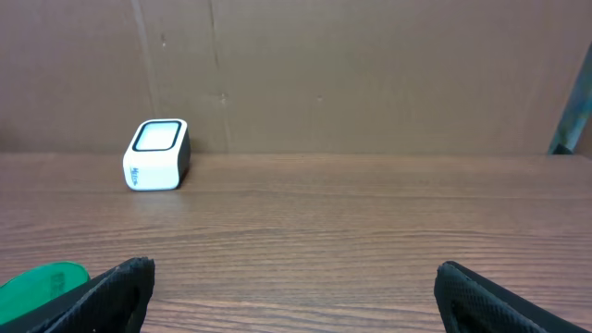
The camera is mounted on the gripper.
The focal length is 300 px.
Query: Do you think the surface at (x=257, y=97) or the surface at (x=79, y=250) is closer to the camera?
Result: The surface at (x=79, y=250).
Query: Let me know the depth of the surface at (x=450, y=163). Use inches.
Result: ~22.8 inches.
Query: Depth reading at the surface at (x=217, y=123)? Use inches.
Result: ~24.5 inches.
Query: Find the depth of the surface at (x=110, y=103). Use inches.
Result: ~24.4 inches.
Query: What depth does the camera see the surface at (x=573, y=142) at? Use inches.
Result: ~23.3 inches.
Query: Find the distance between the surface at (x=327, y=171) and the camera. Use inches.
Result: ~22.1 inches.
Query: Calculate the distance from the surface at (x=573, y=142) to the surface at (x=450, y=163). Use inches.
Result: ~10.1 inches.
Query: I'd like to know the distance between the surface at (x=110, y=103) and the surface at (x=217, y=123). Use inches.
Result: ~9.0 inches.
